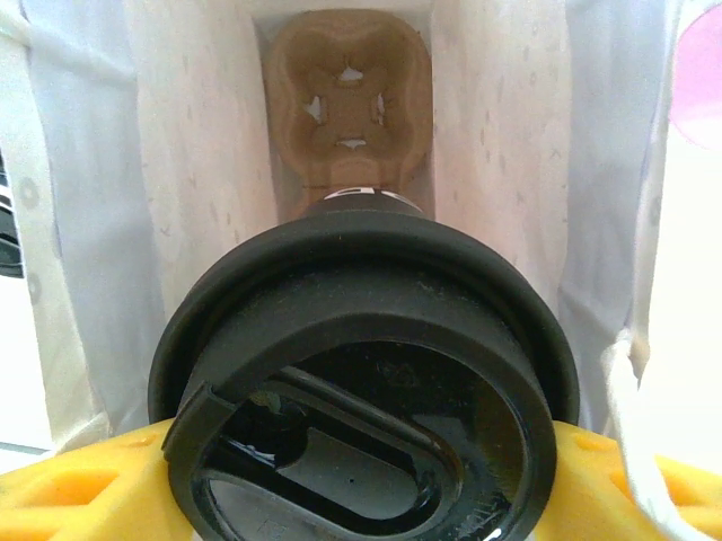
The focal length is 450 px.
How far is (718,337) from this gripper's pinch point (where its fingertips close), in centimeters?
41.1

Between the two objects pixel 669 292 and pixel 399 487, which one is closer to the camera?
pixel 399 487

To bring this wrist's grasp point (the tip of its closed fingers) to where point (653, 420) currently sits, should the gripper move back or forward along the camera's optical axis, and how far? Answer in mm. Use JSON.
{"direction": "forward", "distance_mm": 293}

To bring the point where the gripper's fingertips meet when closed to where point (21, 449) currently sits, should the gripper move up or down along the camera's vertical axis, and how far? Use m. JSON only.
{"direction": "down", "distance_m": 0.114}

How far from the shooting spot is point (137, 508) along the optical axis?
67mm

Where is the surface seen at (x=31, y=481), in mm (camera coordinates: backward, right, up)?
(-67, -50, -31)

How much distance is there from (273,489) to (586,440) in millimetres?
57

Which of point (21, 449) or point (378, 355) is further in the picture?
point (21, 449)

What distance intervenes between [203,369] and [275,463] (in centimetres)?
2.1

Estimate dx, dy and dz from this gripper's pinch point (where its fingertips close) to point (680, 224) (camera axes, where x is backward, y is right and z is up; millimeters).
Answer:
(-257, 254, 75)

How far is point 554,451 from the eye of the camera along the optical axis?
76 mm

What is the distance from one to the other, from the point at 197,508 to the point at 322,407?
0.098ft

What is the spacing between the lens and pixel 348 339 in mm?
66

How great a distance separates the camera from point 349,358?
0.232 ft

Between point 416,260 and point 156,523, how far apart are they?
0.204 ft

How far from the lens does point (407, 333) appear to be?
67 mm

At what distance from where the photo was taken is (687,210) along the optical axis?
0.348 m

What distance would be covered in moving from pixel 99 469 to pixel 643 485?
0.082 metres

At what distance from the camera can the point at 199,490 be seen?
0.247 feet

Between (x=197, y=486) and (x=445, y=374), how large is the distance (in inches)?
1.81

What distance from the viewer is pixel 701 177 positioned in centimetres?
34.3

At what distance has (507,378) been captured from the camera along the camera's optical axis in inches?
2.75

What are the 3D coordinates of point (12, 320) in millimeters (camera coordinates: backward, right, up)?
(-354, -280, -37)

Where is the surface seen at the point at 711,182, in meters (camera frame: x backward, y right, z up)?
(-0.344, 0.274, 0.072)

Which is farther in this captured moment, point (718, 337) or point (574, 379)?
point (718, 337)
